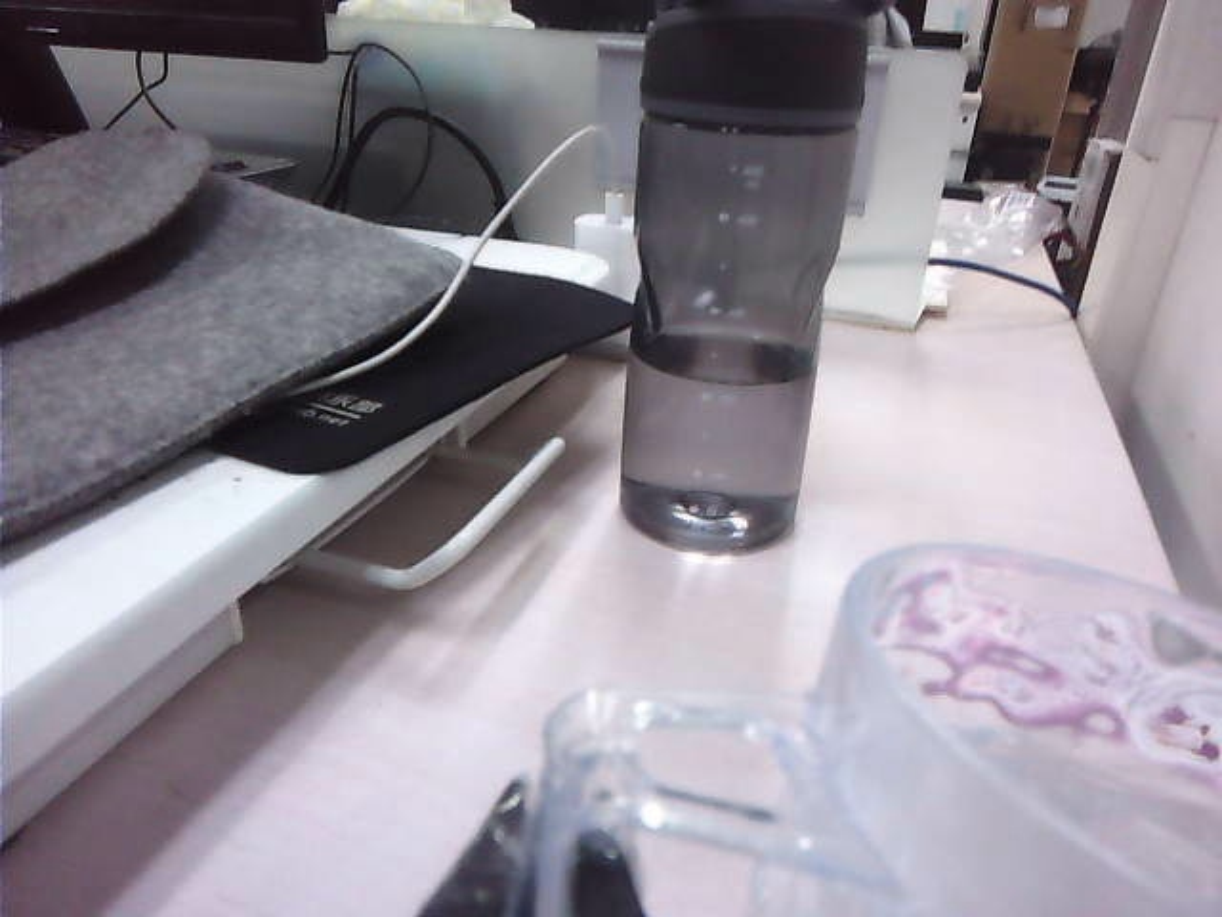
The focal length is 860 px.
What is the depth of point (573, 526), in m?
0.327
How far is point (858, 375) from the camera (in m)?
0.488
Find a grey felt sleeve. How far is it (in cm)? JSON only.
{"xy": [174, 308], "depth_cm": 29.6}
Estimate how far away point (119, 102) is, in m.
0.609
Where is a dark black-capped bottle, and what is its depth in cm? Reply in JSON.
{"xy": [726, 287], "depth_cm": 27.9}
